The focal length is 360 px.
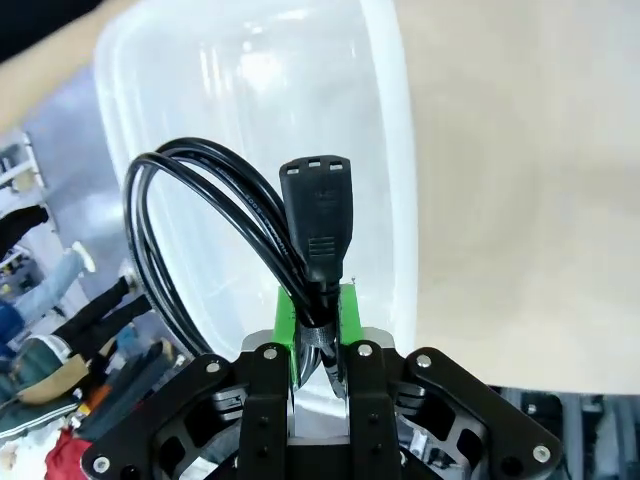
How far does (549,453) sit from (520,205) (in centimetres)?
23.3

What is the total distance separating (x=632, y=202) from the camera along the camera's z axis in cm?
21.2

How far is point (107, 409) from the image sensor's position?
2014 mm

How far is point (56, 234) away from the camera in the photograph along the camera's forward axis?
7.992 feet

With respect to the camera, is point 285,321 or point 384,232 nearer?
point 285,321

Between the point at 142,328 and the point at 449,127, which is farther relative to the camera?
the point at 142,328

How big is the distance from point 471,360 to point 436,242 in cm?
15.1

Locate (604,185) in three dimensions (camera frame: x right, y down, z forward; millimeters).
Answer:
(223, -47, 218)

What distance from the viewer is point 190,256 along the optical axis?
0.320 meters

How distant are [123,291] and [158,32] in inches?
95.11

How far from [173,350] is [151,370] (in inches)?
10.80

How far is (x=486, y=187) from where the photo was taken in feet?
0.864

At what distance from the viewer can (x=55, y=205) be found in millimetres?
2227

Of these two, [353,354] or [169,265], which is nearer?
[353,354]

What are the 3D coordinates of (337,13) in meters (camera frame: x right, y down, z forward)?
(0.013, -0.172, 0.231)

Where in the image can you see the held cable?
(233, 213)

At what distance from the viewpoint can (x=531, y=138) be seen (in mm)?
229

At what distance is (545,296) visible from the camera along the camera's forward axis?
0.285m
